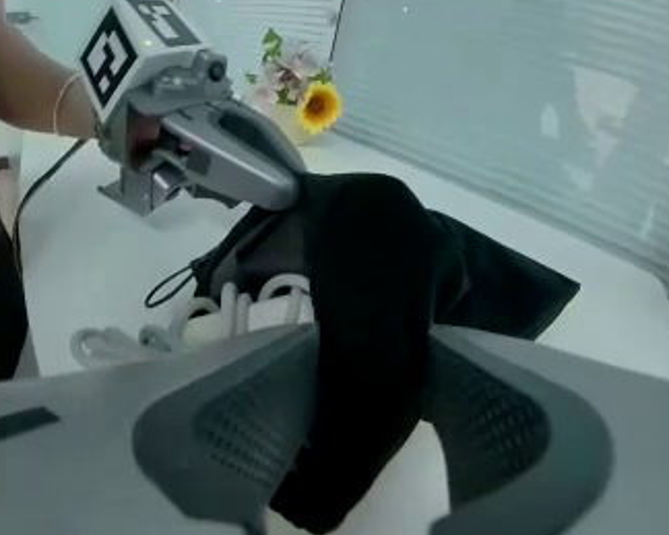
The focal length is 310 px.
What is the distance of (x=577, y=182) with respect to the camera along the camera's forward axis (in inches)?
16.28

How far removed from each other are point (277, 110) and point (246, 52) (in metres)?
0.55

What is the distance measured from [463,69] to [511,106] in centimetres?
11.5

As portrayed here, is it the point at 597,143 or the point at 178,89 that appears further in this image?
the point at 597,143

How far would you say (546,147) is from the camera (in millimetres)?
425

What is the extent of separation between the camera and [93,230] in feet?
0.84

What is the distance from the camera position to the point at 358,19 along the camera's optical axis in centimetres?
54.0

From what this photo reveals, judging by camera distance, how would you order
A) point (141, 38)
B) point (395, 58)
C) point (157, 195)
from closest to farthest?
point (141, 38)
point (157, 195)
point (395, 58)

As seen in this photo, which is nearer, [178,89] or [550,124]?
[178,89]

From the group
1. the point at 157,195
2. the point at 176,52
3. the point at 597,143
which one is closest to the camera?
the point at 176,52

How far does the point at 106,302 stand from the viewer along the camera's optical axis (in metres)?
0.21

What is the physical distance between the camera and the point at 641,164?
1.090ft

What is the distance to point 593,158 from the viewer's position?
38.0 cm

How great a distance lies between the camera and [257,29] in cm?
75.2

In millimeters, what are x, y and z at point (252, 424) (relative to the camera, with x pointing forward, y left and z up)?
(93, 24, -47)

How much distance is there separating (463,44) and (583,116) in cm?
25.4

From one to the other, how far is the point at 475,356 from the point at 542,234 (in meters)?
0.45

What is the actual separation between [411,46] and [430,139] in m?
0.20

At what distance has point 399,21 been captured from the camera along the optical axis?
1.594ft

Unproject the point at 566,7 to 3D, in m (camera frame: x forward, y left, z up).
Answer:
(0.295, -0.374, 0.393)

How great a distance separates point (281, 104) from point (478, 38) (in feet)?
1.24

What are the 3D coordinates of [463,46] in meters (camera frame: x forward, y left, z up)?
(0.435, -0.234, 0.392)
